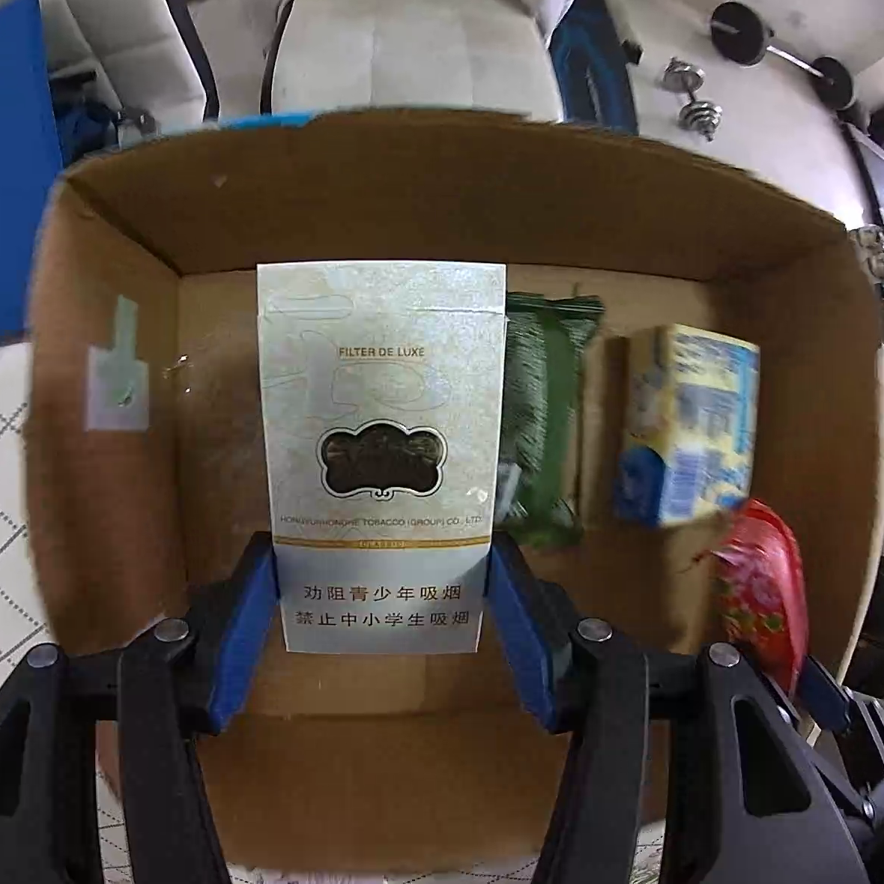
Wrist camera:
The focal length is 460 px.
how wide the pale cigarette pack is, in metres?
0.051 metres

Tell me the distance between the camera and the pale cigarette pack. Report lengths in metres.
0.099 metres

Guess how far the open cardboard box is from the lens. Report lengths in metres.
0.138 metres

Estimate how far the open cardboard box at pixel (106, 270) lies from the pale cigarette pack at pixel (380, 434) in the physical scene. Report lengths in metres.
0.120 metres

